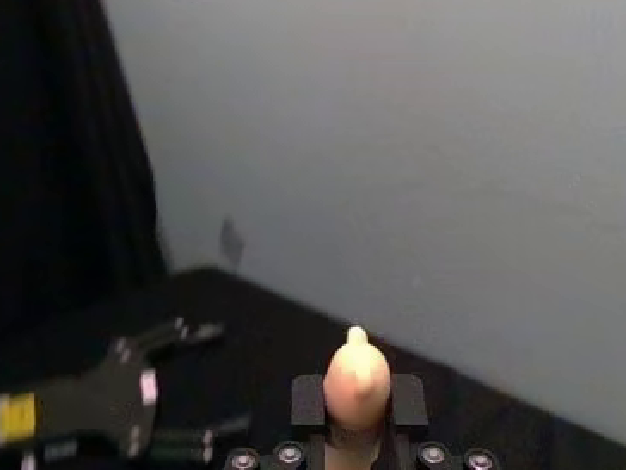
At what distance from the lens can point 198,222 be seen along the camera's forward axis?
960 mm

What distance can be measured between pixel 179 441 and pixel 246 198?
0.453 meters

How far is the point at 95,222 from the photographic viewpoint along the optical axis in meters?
1.021

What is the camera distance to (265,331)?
750mm

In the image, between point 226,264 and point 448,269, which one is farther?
point 226,264

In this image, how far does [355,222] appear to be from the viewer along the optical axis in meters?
0.676

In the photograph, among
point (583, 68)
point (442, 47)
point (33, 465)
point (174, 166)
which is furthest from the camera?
point (174, 166)

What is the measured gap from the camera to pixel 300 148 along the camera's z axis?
0.706 metres

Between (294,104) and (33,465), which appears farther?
(294,104)

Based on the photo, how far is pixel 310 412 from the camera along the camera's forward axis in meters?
0.150

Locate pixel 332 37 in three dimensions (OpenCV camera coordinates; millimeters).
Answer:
(18, -180, 603)

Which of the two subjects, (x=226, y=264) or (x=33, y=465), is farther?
(x=226, y=264)

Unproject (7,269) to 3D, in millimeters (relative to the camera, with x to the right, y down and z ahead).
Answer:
(-440, 48, 989)

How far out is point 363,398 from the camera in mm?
151

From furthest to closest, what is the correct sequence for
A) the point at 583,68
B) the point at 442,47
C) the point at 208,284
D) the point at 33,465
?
the point at 208,284, the point at 442,47, the point at 583,68, the point at 33,465

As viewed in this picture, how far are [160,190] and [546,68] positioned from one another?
0.698 m

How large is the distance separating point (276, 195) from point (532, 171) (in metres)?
0.351

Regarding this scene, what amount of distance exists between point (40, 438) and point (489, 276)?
1.149ft

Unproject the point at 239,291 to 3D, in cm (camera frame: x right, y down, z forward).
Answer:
(-9.0, 6.9, 85.3)

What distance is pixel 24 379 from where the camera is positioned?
76.2 centimetres

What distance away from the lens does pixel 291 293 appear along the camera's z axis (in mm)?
820

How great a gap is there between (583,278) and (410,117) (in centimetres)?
18.9

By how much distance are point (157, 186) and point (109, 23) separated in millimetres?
249
